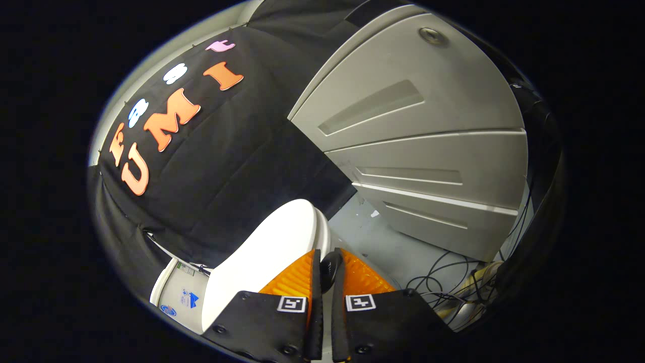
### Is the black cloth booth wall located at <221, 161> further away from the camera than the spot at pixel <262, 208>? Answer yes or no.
no

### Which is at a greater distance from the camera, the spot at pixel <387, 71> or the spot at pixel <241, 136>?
spot at pixel <241, 136>

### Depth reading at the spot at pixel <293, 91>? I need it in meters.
0.864

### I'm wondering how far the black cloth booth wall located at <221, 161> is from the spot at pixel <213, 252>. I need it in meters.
0.938

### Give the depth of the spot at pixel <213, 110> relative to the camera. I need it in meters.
0.697

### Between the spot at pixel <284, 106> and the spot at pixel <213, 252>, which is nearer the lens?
spot at pixel <284, 106>

